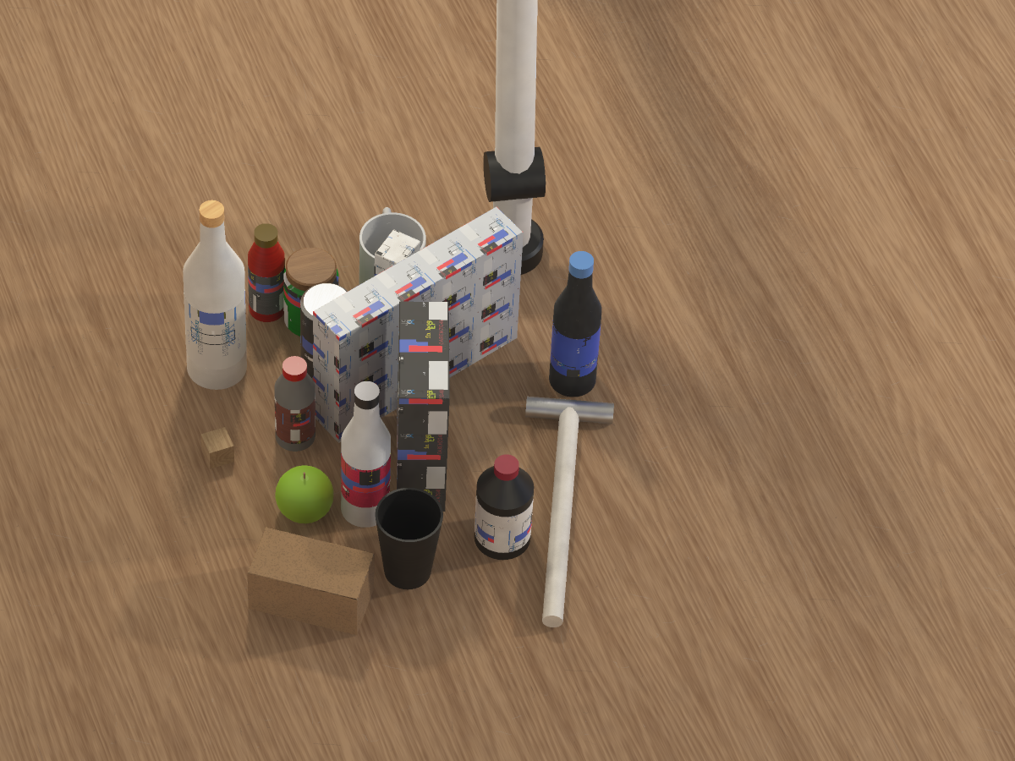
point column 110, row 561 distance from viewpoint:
4.8 meters
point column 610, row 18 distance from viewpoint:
5.5 meters
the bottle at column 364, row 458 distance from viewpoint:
4.8 meters
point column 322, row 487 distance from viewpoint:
4.9 meters
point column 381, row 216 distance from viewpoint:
5.1 meters
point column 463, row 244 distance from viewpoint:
4.9 meters
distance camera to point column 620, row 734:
4.7 meters
